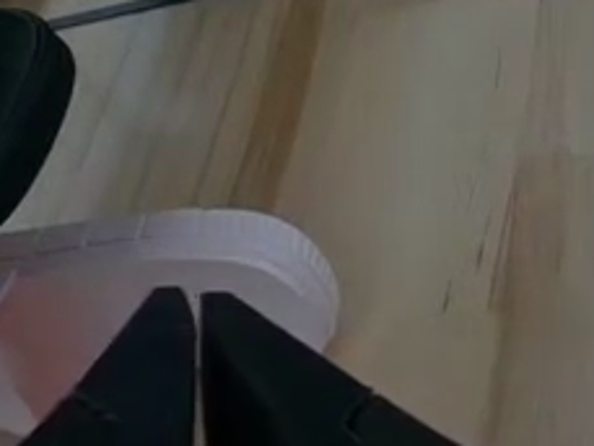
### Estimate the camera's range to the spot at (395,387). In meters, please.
That's 0.343 meters.

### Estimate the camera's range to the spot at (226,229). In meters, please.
That's 0.321 meters.

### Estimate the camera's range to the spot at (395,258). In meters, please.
That's 0.377 meters.

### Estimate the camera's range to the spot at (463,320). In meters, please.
That's 0.347 meters.

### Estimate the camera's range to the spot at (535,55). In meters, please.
That's 0.407 meters.

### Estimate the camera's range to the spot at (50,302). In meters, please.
That's 0.346 meters.

